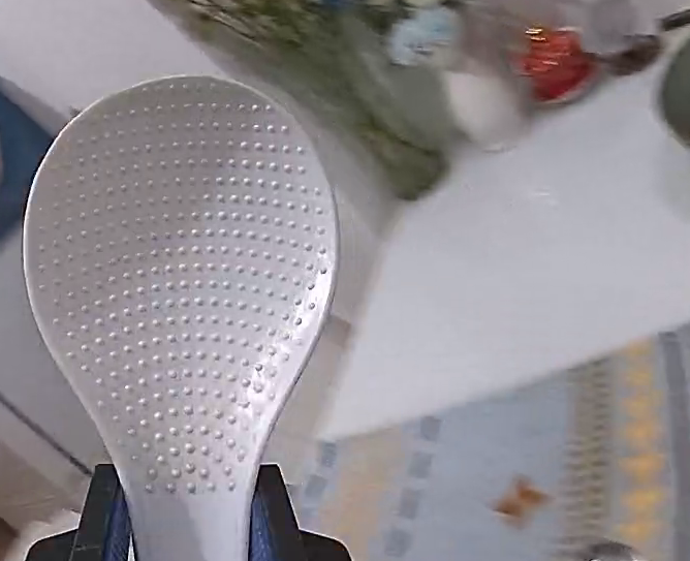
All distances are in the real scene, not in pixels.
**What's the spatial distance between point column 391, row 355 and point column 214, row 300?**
It comes to 60.5 centimetres.

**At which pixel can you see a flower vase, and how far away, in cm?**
column 408, row 108, 97.2 centimetres

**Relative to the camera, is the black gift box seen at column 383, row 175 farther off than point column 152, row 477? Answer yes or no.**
I don't see any black gift box in this image.

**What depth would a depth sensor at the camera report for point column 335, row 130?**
97.2 centimetres, roughly.

